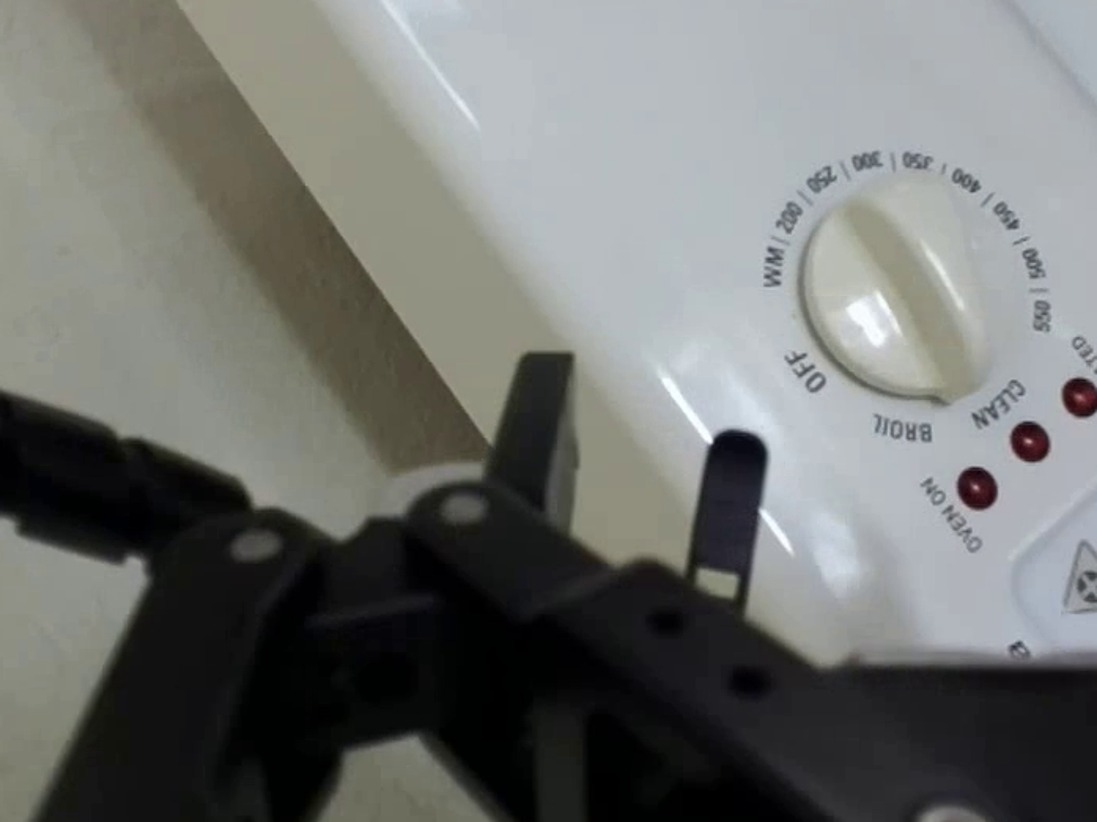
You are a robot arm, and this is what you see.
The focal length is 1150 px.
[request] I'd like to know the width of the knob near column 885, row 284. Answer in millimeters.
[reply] 41 mm
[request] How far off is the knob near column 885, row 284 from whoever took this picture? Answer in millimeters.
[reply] 261 mm
